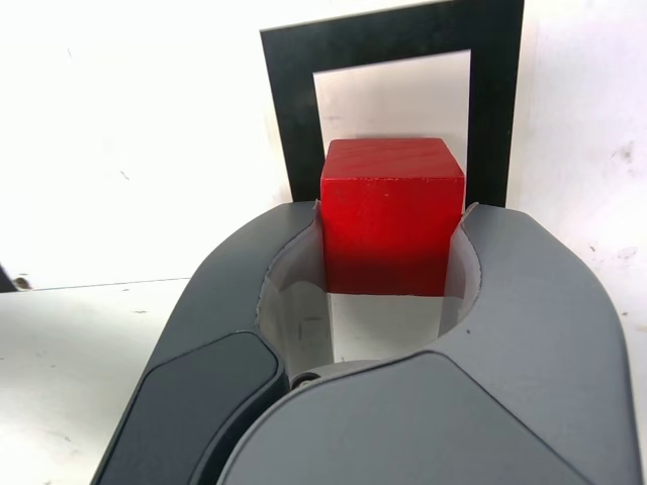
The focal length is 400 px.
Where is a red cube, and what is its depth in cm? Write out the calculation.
Pixel: (391, 191)
Edges: (321, 217), (460, 217)
Apparent span = 460 - 321 = 139 px
Physical span ≈ 3.8 cm
Distance from the camera = focal length * physical span / apparent span = 400 * 3.8 / 139 = 10.9 cm
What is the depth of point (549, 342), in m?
0.064
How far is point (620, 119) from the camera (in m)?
0.160
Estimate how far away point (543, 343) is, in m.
0.064
